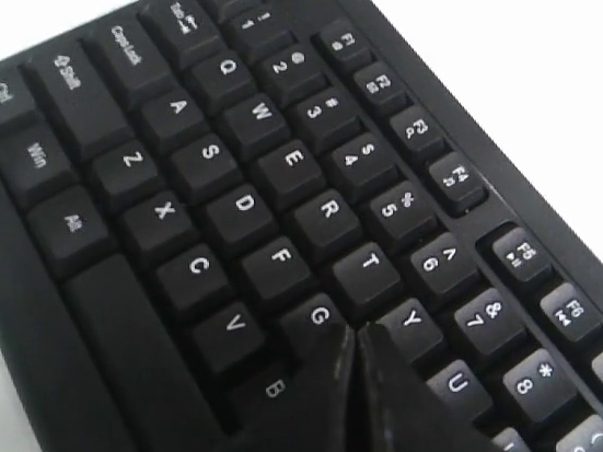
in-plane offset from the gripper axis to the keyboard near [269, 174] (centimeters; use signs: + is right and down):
(-2, -4)
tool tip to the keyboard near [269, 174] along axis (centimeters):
5
